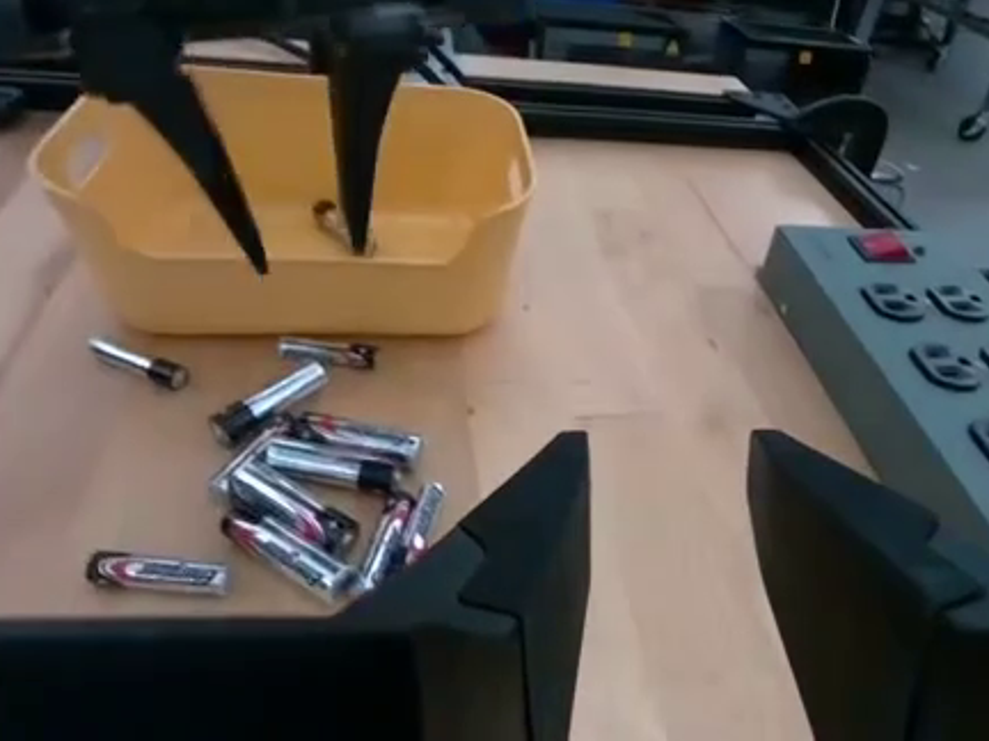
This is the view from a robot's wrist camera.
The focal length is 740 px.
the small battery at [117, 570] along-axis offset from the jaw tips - 3.8 inches
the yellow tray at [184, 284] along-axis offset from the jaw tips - 7.9 inches
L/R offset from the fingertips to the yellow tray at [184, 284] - 7.3 inches to the left
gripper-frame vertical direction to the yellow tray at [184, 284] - down
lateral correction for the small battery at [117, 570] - left
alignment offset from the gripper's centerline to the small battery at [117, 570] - 6.4 inches to the left, then 3.8 inches down
